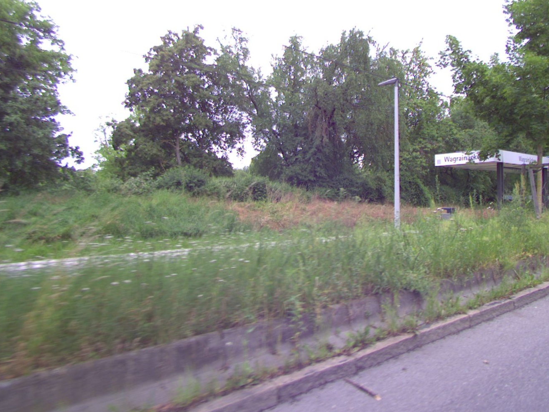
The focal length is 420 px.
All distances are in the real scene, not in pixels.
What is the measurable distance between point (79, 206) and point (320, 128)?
14298mm

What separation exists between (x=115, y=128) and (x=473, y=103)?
68.9ft

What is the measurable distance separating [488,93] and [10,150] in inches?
785

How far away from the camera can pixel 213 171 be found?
28165 mm

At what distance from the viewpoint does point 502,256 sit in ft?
20.9

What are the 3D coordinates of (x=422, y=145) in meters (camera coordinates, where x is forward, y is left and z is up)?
(34.31, -12.45, 4.87)

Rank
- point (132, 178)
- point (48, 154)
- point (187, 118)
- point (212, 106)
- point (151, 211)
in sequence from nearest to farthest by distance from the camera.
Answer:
point (151, 211) < point (48, 154) < point (132, 178) < point (187, 118) < point (212, 106)

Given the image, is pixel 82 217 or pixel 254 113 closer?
pixel 82 217

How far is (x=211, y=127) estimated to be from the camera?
3207cm

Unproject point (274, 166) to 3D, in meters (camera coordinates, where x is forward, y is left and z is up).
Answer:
(34.02, 0.01, 3.14)

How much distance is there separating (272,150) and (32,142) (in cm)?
1731

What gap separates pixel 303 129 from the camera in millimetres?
29691

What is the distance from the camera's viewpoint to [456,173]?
1585 inches

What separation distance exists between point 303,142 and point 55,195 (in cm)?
1661

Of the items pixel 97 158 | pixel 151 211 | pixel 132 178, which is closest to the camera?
pixel 151 211

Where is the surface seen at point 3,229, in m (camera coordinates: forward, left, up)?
(15.19, 9.60, -0.77)

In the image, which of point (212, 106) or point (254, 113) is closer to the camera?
point (254, 113)

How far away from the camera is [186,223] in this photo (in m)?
19.1

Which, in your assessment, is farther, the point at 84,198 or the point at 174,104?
the point at 174,104

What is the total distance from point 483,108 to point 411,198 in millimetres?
21598

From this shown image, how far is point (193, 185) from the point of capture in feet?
73.4

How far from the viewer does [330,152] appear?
32.0 meters

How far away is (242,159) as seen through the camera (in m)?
31.5
